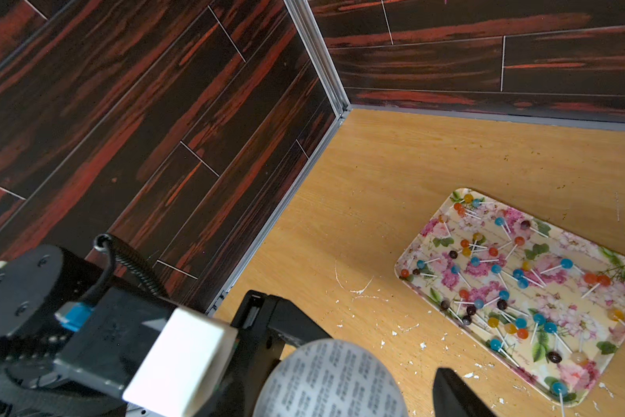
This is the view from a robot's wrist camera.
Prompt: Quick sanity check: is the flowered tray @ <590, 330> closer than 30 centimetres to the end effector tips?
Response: No

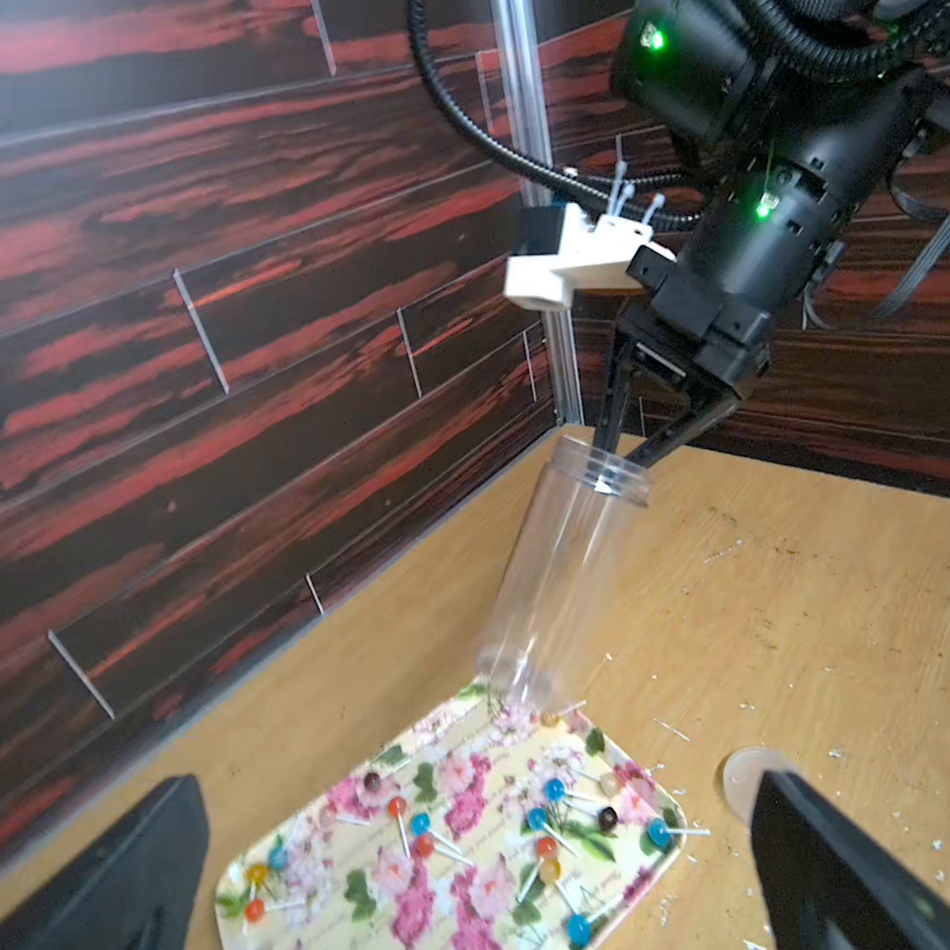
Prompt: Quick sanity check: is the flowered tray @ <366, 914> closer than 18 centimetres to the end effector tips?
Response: No

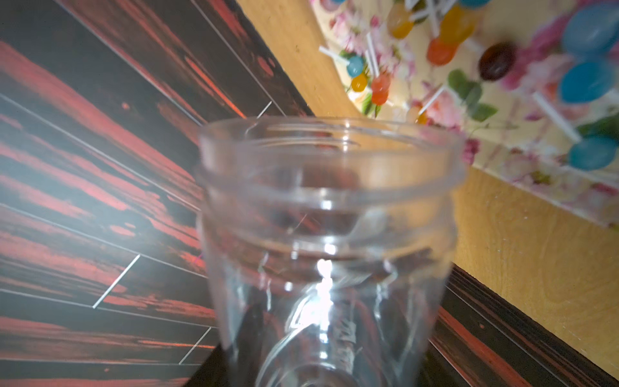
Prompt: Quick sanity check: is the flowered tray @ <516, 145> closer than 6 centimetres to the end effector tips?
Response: No

